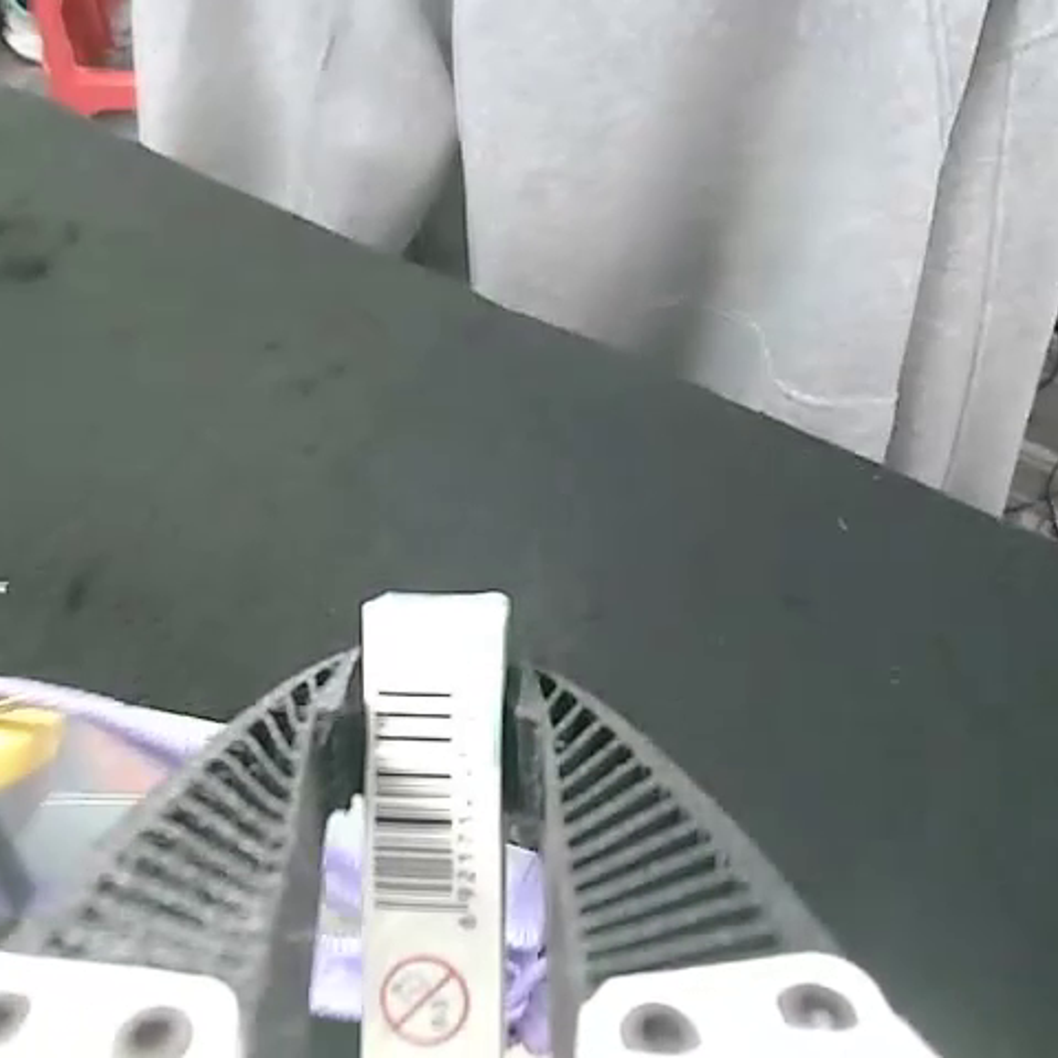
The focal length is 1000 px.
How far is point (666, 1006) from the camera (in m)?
0.075
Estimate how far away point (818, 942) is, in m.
0.082
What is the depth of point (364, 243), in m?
0.572
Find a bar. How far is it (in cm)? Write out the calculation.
Location: (439, 761)
Opposite edges: (364, 825), (501, 825)
Size in pixels = 501 − 364 = 137 px
Actual size ≈ 1.7 cm
Depth = focal length × actual size / size in pixels = 1000 × 1.7 / 137 = 12.4 cm
